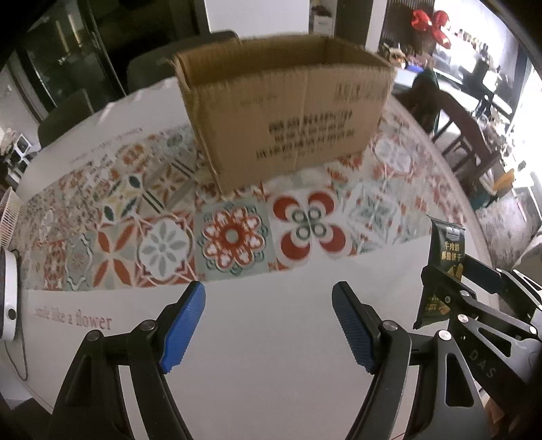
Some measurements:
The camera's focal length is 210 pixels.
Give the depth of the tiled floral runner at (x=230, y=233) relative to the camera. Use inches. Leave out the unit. 9.4
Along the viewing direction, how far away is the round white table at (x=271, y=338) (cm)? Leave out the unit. 19.0
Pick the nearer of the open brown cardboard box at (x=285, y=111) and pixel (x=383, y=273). open brown cardboard box at (x=285, y=111)
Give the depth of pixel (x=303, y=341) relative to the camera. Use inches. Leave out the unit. 7.4
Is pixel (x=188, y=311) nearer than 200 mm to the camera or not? yes
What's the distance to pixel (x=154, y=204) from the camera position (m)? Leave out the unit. 0.259
